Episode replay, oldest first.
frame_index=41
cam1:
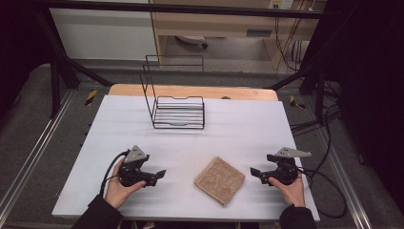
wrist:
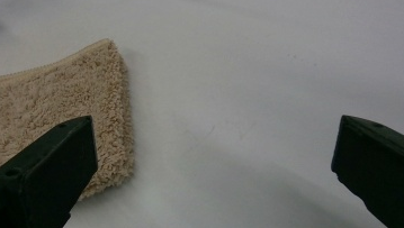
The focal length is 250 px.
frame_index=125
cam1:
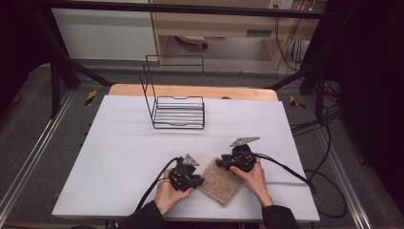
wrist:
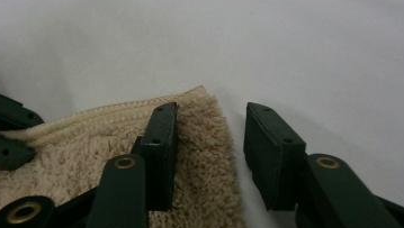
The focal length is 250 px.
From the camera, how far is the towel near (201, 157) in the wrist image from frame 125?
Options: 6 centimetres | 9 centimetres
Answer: 9 centimetres
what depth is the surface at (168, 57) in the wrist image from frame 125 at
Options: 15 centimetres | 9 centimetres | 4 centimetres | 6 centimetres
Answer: 15 centimetres
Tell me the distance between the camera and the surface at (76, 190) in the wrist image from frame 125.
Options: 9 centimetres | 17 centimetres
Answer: 9 centimetres
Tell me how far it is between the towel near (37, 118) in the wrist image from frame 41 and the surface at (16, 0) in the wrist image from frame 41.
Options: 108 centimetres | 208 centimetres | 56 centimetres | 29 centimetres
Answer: 29 centimetres
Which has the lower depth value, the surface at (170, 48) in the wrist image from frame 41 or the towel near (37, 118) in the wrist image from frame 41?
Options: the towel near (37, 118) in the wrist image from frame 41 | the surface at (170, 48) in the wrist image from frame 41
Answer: the towel near (37, 118) in the wrist image from frame 41
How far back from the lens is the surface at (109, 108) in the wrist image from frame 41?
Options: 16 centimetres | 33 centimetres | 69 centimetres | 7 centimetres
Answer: 16 centimetres
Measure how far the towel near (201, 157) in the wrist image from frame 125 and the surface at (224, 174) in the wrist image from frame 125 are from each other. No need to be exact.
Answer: 1 centimetre
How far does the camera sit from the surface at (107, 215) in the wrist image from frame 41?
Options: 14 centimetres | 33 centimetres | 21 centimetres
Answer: 14 centimetres
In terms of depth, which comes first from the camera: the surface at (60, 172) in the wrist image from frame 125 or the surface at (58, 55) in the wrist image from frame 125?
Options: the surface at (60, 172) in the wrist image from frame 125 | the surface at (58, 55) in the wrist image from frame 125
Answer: the surface at (60, 172) in the wrist image from frame 125
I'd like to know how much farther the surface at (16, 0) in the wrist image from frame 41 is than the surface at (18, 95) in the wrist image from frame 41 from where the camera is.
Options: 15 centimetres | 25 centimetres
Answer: 15 centimetres
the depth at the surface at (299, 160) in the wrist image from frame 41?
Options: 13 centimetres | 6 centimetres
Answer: 13 centimetres
